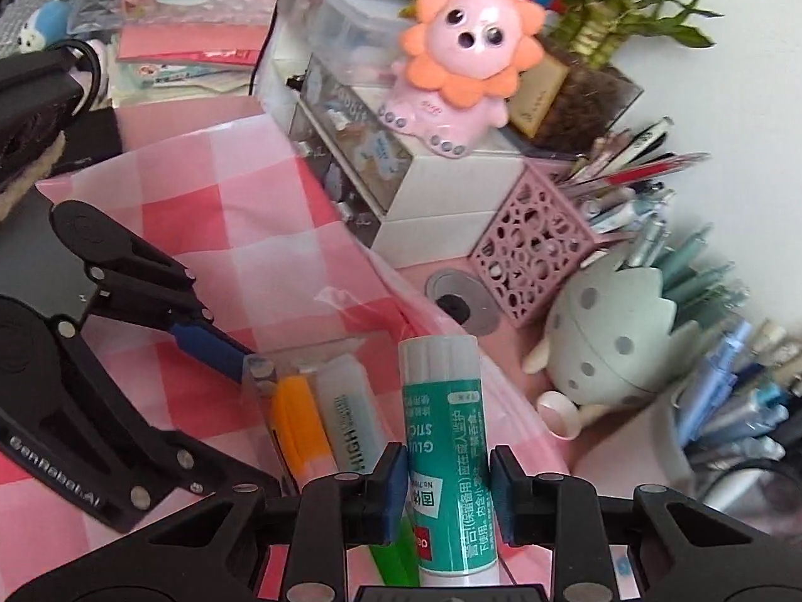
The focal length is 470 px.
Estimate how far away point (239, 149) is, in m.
0.279
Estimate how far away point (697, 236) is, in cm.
26.7
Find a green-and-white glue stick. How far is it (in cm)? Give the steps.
Pixel: (447, 438)
Opposite edges: (410, 464), (486, 457)
Apparent size = sqrt((486 - 410)^2 + (464 - 457)^2) = 76 px
Real size: about 2.2 cm
Depth = focal length * real size / apparent size = 470 * 2.2 / 76 = 13.6 cm
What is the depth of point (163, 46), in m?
0.425
